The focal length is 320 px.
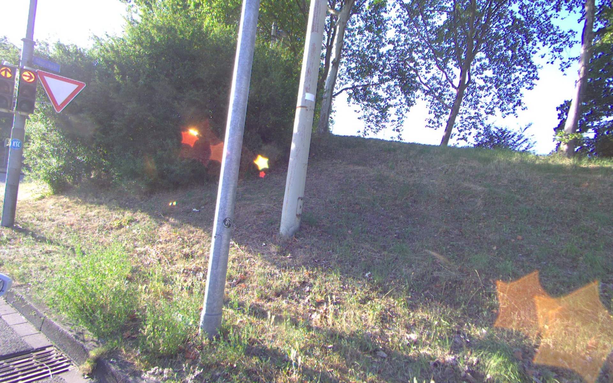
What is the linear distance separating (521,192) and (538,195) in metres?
0.39

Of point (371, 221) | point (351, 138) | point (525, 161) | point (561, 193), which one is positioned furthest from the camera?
point (351, 138)

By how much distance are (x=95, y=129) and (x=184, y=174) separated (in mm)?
2996

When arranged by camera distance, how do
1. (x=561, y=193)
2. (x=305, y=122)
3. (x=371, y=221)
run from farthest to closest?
(x=561, y=193) → (x=371, y=221) → (x=305, y=122)

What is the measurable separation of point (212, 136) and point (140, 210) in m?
2.89

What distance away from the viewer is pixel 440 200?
7.34 meters

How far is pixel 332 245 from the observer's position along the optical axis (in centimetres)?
530

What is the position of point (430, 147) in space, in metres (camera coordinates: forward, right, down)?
(11.65, 4.52, -1.86)

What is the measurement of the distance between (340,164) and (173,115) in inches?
208

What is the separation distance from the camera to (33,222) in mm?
6895

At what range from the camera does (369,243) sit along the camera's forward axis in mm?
5431

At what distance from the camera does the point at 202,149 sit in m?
9.24

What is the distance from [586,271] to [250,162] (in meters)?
7.71

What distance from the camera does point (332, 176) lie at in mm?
9390

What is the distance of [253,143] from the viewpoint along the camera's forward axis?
382 inches

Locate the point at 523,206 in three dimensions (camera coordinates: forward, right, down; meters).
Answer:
(6.77, 4.63, 0.14)

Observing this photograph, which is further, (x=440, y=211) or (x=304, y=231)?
(x=440, y=211)

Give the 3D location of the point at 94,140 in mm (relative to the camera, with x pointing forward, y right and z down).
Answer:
(9448, -6384, -1714)

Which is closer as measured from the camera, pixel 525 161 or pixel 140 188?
pixel 140 188

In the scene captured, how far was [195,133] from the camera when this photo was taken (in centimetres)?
936

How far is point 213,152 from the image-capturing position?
346 inches

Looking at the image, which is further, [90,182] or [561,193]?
[90,182]

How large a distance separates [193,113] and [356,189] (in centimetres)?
508
